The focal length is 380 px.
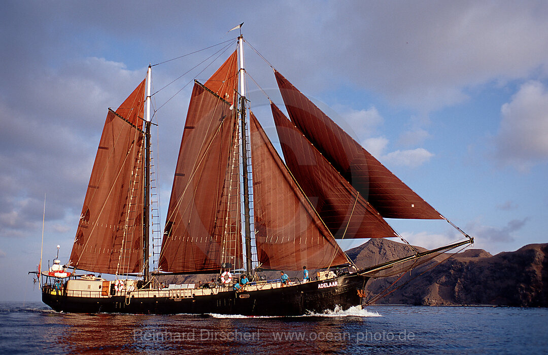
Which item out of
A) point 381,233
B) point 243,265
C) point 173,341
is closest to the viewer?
point 173,341

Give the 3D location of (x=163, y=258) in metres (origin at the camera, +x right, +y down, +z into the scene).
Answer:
(-12.53, 9.25, 43.72)

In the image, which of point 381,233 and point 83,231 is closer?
point 381,233

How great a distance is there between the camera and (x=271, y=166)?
39.0 m

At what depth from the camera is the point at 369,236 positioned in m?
34.3

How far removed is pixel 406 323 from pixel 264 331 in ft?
67.9

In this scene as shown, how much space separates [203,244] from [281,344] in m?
22.0

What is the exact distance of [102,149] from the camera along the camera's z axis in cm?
5012

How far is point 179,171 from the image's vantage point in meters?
44.4

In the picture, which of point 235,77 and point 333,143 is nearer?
point 333,143

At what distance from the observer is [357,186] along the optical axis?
3456 centimetres

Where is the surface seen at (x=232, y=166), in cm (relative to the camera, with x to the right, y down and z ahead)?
(-467, -129, 4347)

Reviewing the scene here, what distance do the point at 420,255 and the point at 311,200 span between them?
431 inches

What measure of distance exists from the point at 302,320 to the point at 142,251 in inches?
960

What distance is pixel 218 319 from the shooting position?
3497 cm

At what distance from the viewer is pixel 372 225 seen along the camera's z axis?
111 ft

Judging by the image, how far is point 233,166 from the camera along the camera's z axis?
43406 mm

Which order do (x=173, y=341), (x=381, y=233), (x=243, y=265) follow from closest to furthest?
(x=173, y=341)
(x=381, y=233)
(x=243, y=265)

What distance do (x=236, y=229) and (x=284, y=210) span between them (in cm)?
698

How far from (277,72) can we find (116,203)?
2591 cm

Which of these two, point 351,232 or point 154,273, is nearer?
point 351,232

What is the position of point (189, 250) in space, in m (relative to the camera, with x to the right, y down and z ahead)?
(-9.40, 8.05, 42.56)

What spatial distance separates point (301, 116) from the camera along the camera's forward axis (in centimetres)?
3834
